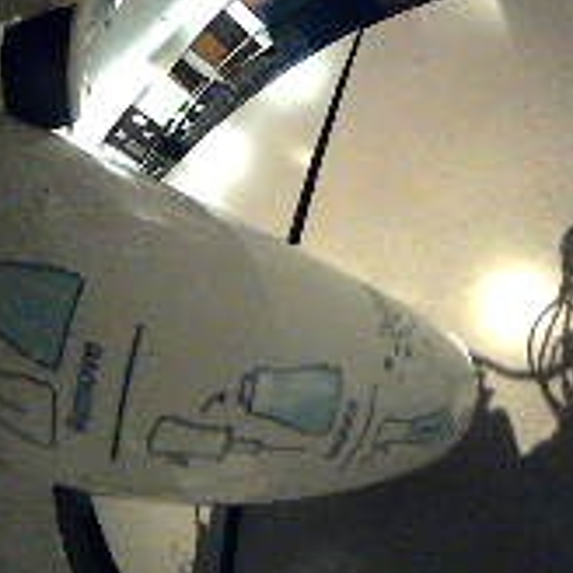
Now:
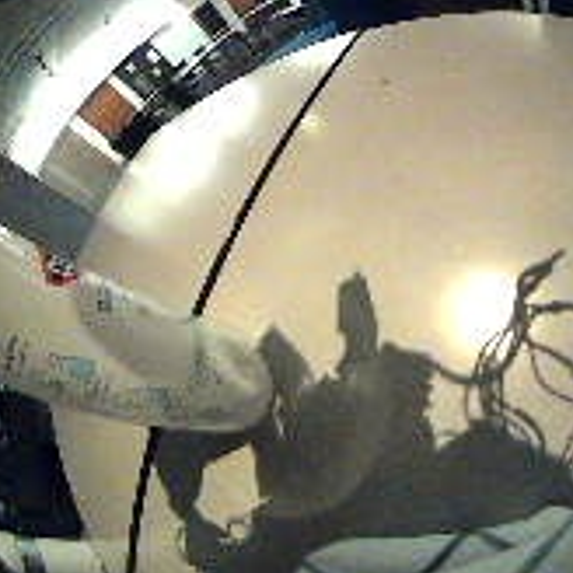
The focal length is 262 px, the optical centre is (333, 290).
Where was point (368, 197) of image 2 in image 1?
[470, 171]
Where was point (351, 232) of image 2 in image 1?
[468, 214]
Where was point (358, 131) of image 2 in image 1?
[413, 111]
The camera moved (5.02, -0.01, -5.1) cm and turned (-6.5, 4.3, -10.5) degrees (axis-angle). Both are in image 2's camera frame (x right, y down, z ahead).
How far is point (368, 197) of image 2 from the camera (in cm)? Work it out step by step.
Same point in image 1: (470, 171)
Lens distortion: too large to triangulate
Depth: about 16.8 cm
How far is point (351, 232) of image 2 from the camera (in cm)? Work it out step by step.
Same point in image 1: (468, 214)
Lens distortion: too large to triangulate
Depth: about 16.3 cm
